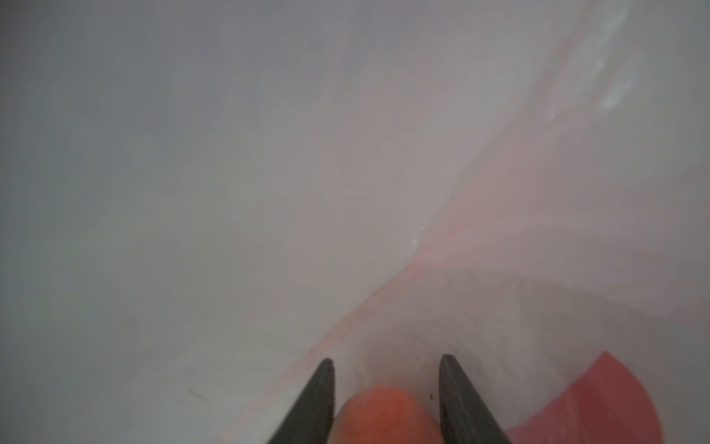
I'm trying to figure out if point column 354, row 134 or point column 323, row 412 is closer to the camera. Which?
point column 323, row 412
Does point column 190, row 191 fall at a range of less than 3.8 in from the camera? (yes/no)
No
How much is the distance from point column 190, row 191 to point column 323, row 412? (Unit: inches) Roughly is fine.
6
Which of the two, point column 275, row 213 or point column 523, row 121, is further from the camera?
point column 275, row 213
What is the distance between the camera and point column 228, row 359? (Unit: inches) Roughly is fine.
5
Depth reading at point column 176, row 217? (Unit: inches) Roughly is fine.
6
